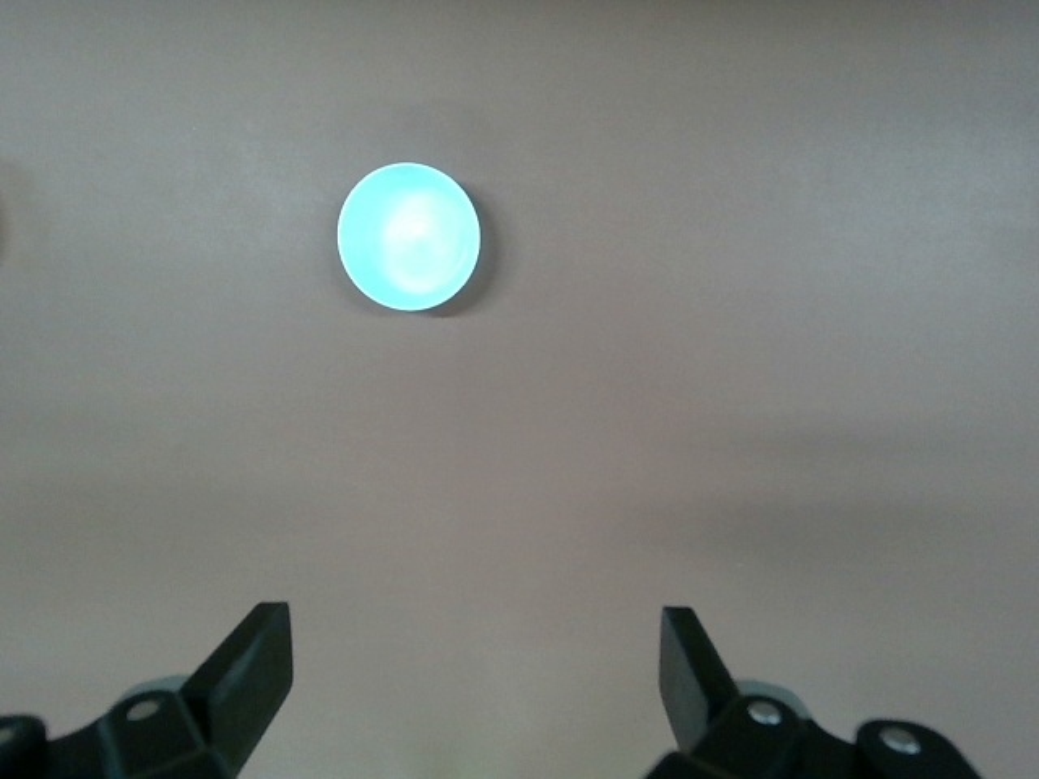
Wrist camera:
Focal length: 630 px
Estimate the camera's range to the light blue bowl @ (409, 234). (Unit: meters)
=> 0.554 meters
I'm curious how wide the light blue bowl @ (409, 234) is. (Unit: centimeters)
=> 12.2 centimeters
